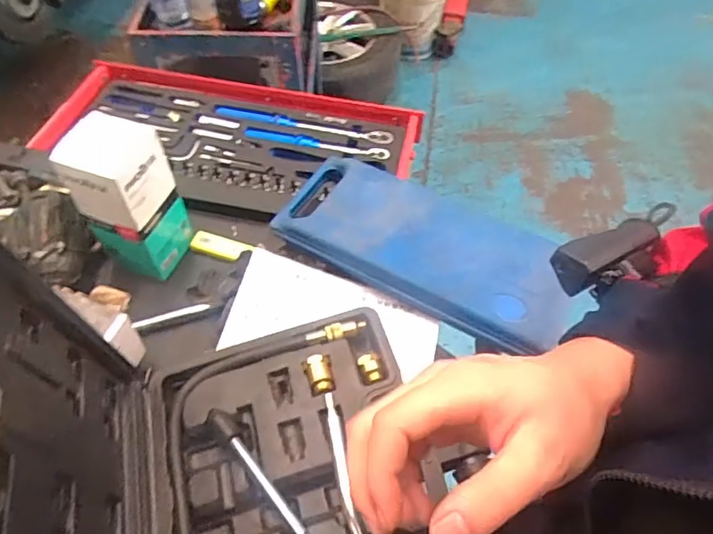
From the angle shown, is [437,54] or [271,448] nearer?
[271,448]

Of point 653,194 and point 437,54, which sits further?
point 437,54

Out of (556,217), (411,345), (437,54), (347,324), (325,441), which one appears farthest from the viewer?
(437,54)

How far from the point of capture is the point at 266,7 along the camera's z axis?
1282 mm

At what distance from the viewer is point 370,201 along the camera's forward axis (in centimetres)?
59.1

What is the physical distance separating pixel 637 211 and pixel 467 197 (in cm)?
60.9

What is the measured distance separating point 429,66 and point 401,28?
225 mm

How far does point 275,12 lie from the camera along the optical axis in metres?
1.305

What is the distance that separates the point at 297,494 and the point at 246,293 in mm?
202

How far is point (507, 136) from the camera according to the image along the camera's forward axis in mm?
2266

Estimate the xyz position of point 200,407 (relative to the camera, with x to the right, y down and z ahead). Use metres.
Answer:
(-0.134, 0.121, 0.457)

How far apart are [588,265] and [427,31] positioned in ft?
7.988

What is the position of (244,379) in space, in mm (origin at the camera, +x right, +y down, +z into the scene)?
(-99, 99, 468)

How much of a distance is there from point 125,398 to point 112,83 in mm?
658

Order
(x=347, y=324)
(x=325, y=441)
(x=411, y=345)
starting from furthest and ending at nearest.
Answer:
1. (x=411, y=345)
2. (x=347, y=324)
3. (x=325, y=441)

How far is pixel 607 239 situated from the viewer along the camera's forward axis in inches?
14.06

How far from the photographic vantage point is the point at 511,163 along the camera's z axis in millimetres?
2158

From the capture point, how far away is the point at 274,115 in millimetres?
889

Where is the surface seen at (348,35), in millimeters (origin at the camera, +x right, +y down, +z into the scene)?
(-33, -985, 2256)

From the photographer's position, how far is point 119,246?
1.840ft

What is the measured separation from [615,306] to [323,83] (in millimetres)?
2073

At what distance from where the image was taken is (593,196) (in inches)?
79.90

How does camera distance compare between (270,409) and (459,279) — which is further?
(459,279)
